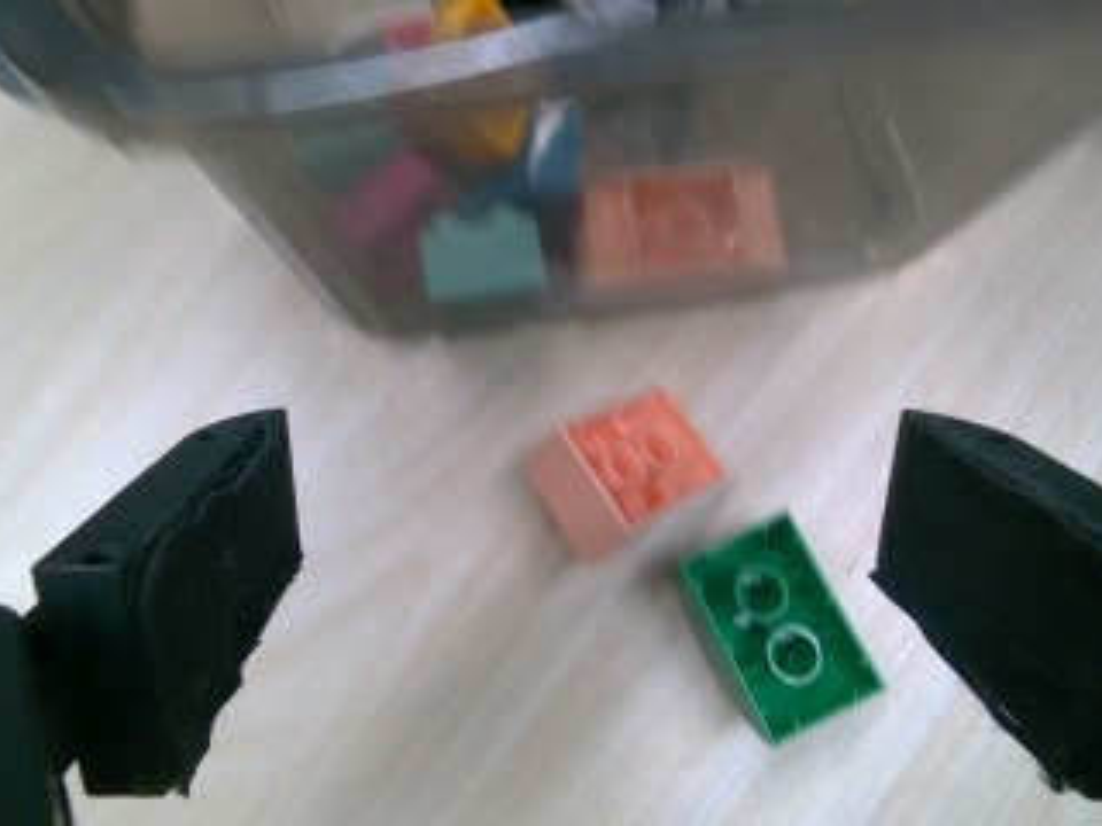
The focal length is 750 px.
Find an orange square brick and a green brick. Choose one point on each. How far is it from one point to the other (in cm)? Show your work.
Orange square brick: at (625, 462), depth ≈ 19.8 cm
Green brick: at (762, 607), depth ≈ 19.1 cm
Gap across the image ≈ 5.0 cm
Depth gap = 19.8 - 19.1 = 0.7 cm
Total distance = sqrt(gap across the image^2 + depth gap^2) = sqrt(5.0^2 + 0.7^2) = 5.0 cm
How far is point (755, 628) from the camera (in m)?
0.192
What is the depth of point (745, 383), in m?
0.227
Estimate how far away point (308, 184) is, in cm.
13.7
